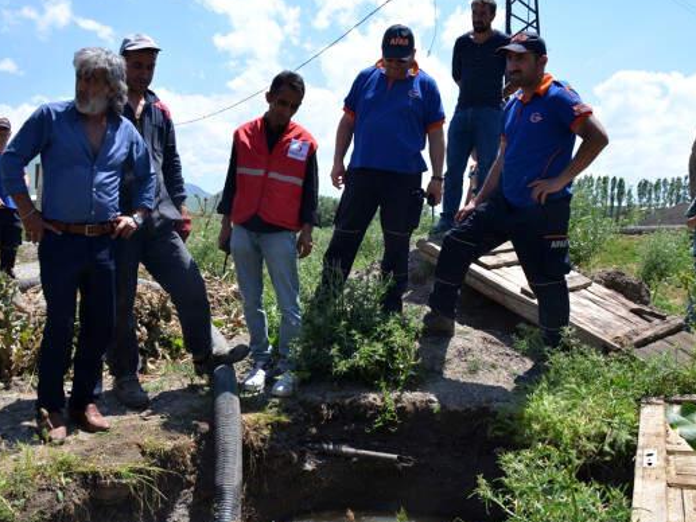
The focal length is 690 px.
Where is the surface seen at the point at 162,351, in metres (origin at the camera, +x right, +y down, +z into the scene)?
(-1.53, 0.75, 5.68)

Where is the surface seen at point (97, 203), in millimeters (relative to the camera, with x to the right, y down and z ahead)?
(-1337, -305, 3703)

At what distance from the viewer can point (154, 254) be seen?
429 cm

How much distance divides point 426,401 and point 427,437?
247mm

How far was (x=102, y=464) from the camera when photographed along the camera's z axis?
355 centimetres

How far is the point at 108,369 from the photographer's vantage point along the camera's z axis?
4.86 meters

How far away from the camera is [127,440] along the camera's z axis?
3.80 m

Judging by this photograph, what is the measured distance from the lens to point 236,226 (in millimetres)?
4591

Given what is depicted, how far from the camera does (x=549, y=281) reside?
4.64 m

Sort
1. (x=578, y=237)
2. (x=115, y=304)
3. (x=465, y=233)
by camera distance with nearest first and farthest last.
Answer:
(x=115, y=304), (x=465, y=233), (x=578, y=237)

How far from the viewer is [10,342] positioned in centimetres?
483

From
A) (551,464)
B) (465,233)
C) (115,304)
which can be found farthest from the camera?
(465,233)

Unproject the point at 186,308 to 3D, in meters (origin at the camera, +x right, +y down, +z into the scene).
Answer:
(-1.03, 0.30, 4.40)

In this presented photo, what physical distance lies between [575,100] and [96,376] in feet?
11.1

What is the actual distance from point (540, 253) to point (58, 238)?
297 cm

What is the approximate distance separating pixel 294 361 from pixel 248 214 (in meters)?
1.04

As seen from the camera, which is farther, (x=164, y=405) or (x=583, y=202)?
(x=583, y=202)

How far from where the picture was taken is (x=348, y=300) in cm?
486

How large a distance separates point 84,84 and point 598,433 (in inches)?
136

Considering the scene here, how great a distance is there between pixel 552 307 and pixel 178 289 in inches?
97.8

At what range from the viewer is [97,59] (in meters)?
3.60

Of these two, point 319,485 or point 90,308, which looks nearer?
point 90,308

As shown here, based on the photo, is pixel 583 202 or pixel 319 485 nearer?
pixel 319 485
